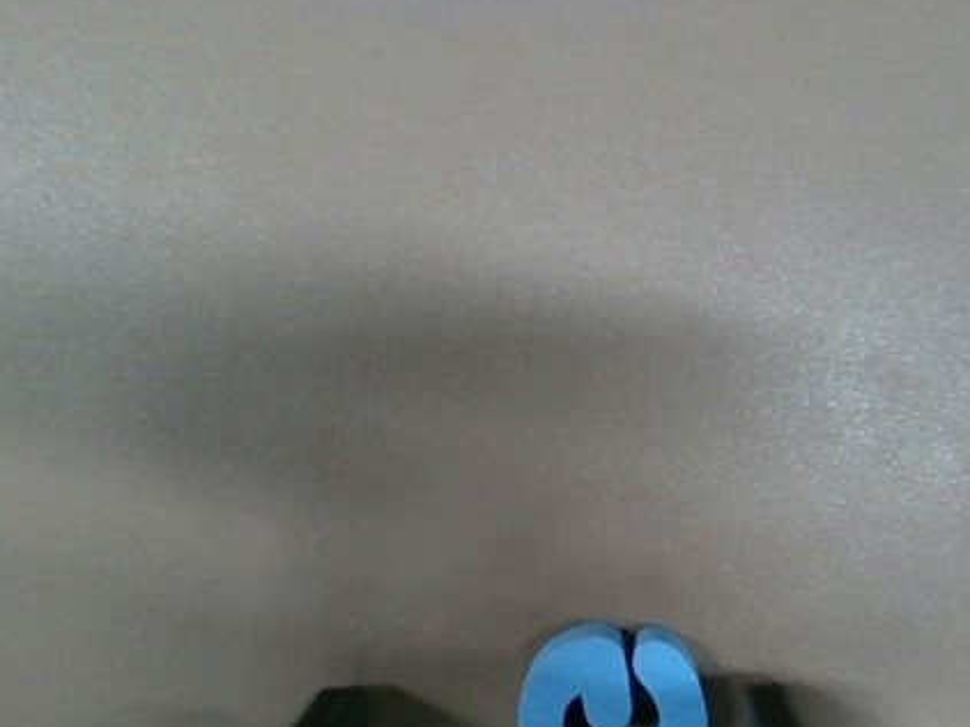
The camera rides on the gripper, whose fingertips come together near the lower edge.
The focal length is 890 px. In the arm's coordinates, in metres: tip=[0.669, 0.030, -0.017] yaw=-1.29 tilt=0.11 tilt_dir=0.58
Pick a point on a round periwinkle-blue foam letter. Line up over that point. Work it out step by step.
Round periwinkle-blue foam letter: at (610, 721)
Going straight down, the gripper lands at: (553, 718)
Gap right in the image ≈ 0.012 m
Gap up in the image ≈ 0.008 m
Image right, in the arm's axes = (cos(yaw), sin(yaw)) = (cos(-1.29), sin(-1.29)) = (0.277, -0.961)
Image up, in the arm's axes = (-sin(yaw), cos(yaw)) = (0.961, 0.277)
Move = gap right · image right + gap up · image up = 0.012 · (0.277, -0.961) + 0.008 · (0.961, 0.277) = (0.011, -0.009) m
Target = tip + move = (0.669, 0.030) + (0.011, -0.009) = (0.680, 0.021) m
Length of the move = √(0.011² + (-0.009)²) = 0.014 m
Lined up before the move (within 0.02 m)? 0.014 < 0.02, so yes
